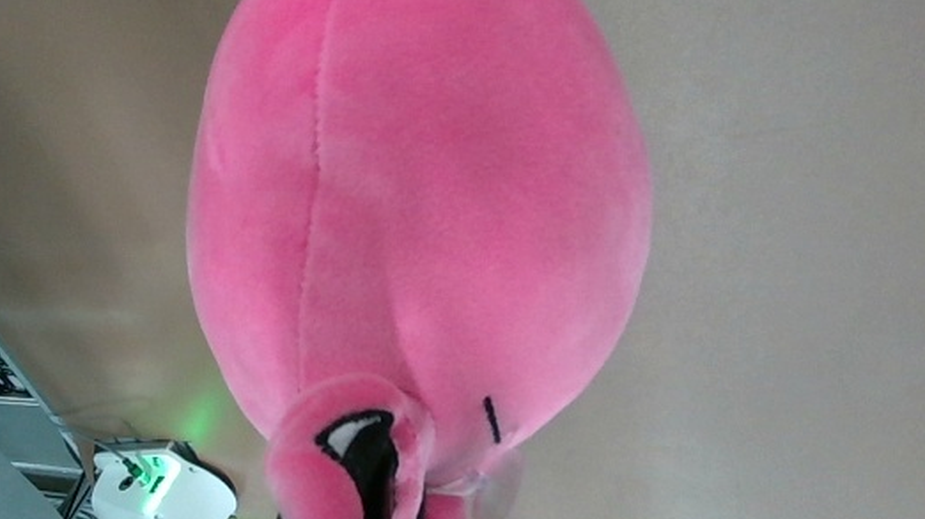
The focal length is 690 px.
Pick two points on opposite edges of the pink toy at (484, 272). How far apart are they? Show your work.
True size ≈ 13.1 cm
Opposite edges: (209, 342), (647, 232)
Size in pixels = √((647 − 209)² + (342 − 232)²) = 452 px
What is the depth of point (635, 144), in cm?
20.2
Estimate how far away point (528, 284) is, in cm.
18.4
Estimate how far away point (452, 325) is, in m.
0.177
